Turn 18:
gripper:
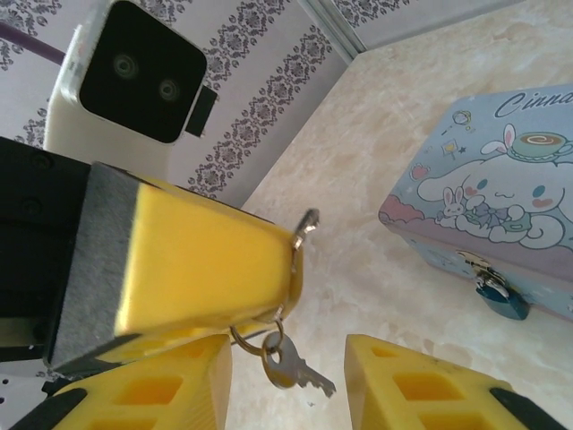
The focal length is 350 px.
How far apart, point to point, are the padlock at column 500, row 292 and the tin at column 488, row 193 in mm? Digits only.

63

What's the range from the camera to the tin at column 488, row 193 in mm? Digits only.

220

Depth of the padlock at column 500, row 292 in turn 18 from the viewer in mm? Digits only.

220

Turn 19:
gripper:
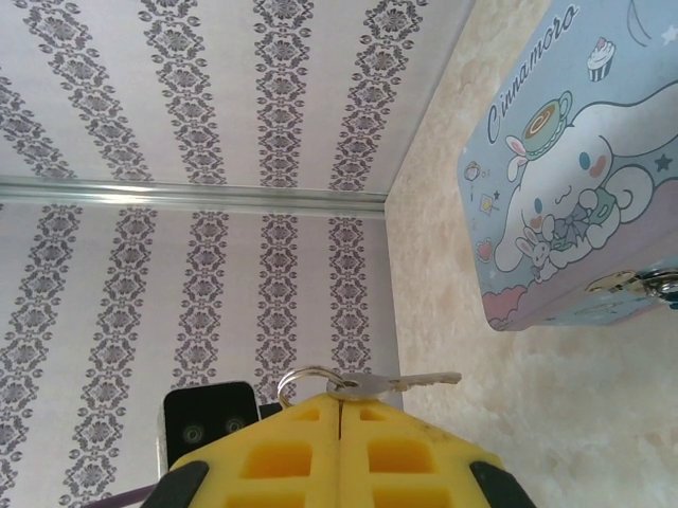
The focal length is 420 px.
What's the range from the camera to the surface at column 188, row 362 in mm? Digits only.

694

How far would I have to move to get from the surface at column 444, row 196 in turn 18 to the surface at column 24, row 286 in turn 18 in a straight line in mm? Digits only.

237

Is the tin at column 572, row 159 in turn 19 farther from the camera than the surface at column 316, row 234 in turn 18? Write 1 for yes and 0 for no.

0

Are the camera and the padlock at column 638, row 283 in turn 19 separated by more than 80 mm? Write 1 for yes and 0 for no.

1

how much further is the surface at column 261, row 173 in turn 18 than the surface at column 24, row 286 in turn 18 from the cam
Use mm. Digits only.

668

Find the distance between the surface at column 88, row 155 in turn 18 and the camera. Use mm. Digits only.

134

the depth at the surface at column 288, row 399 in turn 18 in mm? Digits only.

335

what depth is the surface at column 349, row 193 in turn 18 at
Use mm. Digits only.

466

